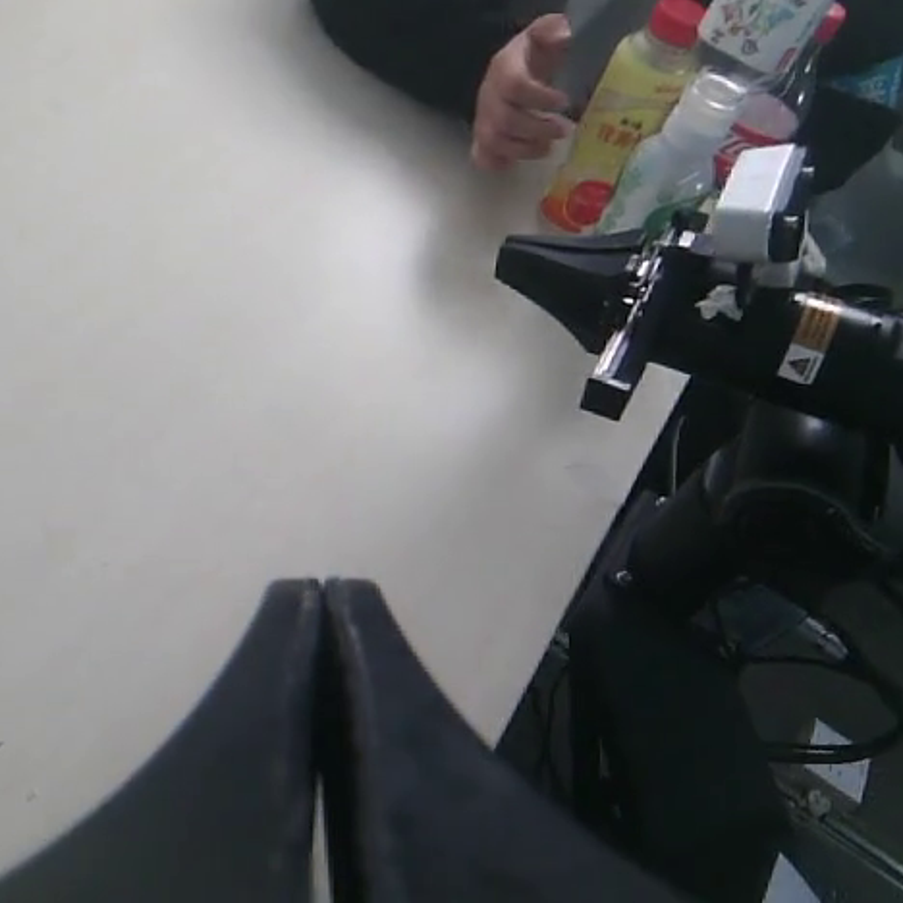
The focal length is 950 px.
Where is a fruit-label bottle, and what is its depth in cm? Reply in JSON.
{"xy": [765, 10], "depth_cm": 62.9}
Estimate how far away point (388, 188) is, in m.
0.815
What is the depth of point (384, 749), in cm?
7.9
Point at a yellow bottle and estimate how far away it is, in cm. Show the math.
Position in the image: (622, 114)
Opposite edges: (593, 96), (652, 132)
Apparent size = √((652 - 593)² + (132 - 96)²) = 69 px
Actual size ≈ 5.3 cm
Distance = focal length · actual size / apparent size = 950 · 5.3 / 69 = 73.0 cm
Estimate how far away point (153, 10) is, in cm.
90.9
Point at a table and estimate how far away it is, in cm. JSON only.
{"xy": [93, 325], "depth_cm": 66.2}
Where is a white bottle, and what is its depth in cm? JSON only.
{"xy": [682, 141], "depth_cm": 69.2}
